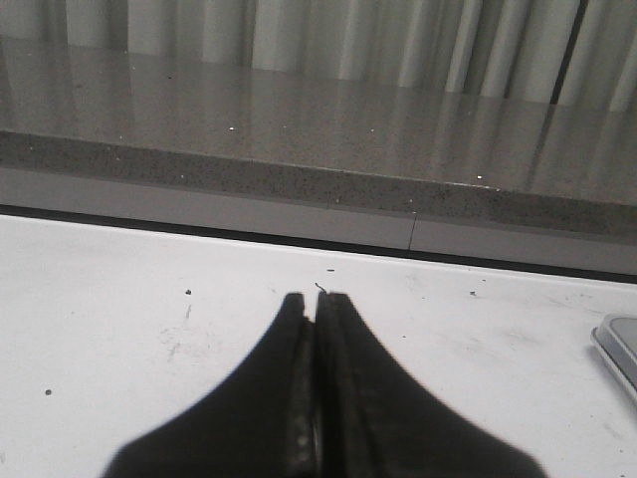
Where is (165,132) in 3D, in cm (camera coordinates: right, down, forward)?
(-17.8, -9.7, 56.8)

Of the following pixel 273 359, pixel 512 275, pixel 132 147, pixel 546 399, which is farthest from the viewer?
pixel 512 275

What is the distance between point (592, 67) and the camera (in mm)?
1087

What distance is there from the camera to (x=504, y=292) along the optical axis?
1.674ft

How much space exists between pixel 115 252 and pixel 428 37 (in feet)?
2.78

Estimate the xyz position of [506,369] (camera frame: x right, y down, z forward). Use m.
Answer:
(0.151, 0.124, 0.398)

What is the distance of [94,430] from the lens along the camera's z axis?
300 mm

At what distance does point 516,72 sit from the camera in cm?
111.4

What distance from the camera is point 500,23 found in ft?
3.46

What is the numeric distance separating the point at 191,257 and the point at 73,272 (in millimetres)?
108

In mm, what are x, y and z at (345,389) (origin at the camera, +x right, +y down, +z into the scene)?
(4, 28, 79)

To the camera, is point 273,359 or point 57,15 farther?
point 57,15

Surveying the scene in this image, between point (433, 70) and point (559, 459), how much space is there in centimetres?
94.2

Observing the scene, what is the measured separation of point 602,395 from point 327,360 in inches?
14.70

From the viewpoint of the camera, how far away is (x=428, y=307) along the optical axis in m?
0.47

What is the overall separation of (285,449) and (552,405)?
0.37 metres

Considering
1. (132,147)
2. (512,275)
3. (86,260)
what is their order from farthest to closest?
1. (512,275)
2. (132,147)
3. (86,260)

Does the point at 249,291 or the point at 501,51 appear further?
the point at 501,51

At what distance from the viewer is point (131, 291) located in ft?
1.43

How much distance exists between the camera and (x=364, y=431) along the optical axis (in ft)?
0.22

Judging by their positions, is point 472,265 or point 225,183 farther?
point 472,265

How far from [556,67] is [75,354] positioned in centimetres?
109.0

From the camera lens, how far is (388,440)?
62 mm
